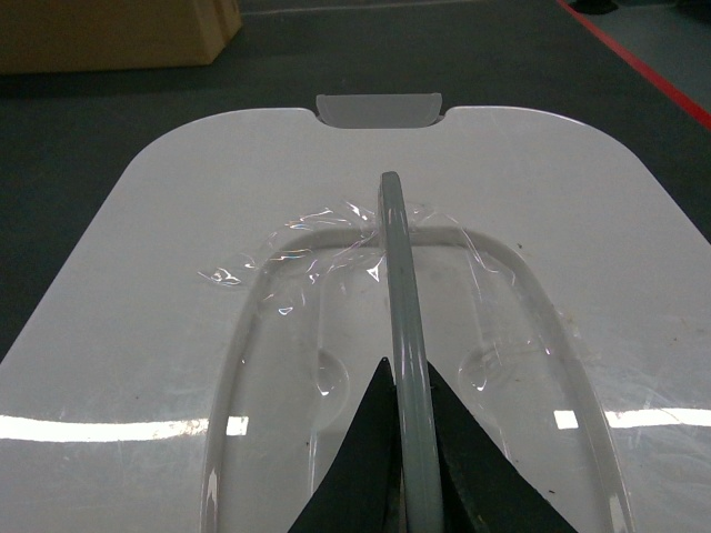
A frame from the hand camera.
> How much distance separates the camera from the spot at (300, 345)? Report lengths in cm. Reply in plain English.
The spot at (300, 345) sits 13.1 cm from the camera.
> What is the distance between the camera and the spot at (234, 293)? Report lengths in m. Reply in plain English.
In this image, the depth of the spot at (234, 293) is roughly 0.144 m.
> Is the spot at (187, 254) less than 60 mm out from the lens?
no
